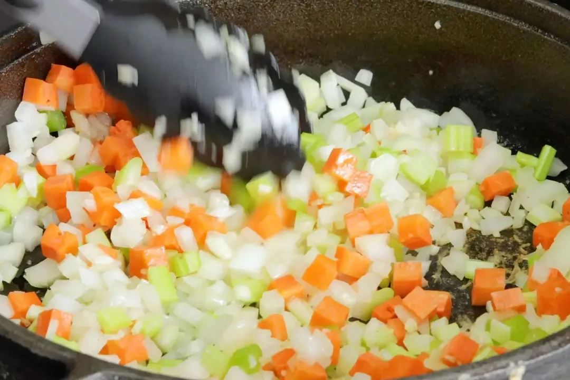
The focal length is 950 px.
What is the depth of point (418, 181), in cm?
34.7
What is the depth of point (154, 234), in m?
0.327
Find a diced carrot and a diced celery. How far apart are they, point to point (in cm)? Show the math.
Diced carrot: at (271, 217), depth ≈ 32.9 cm
Diced celery: at (163, 284), depth ≈ 31.1 cm
Offset in the image plane ≈ 4.1 cm
Depth offset = 32.9 - 31.1 = 1.8 cm
Distance = √(offset in the image plane² + depth offset²) = √(4.1² + 1.8²) = 4.5 cm
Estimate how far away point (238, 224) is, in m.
0.335
